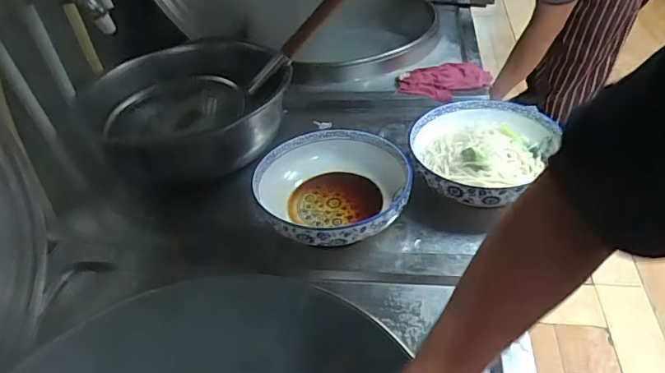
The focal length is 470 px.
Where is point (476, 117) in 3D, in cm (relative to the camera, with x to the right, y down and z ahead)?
(24.0, -11.6, 78.8)

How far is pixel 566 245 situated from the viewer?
32.8 centimetres

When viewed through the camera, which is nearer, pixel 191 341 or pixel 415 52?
pixel 191 341

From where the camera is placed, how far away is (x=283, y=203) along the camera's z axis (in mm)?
707

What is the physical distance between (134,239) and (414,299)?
0.44 meters

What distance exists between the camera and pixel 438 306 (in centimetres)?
57.2

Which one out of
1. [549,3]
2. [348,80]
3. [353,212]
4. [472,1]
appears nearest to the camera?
[353,212]

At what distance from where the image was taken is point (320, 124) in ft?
2.99

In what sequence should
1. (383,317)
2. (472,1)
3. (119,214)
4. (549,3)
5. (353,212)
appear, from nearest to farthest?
(383,317) → (353,212) → (119,214) → (549,3) → (472,1)

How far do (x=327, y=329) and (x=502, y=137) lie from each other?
396 millimetres

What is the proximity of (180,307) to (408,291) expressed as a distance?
0.29 meters

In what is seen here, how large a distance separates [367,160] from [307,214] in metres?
0.13

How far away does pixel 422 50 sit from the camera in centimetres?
106.1

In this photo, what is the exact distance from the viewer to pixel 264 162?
71.5cm

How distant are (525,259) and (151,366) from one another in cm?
46.2

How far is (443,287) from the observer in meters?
0.59

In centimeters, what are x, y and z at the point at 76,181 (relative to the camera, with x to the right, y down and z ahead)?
(-44.6, -0.9, 82.1)

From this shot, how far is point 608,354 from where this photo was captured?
1.36m

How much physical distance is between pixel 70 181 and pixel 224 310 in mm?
420

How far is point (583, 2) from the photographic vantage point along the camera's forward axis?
1.25 meters

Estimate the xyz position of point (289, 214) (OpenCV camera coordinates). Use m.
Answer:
(-0.064, 0.041, 0.704)

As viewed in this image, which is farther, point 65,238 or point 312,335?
point 65,238

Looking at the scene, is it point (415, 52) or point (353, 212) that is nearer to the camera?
point (353, 212)
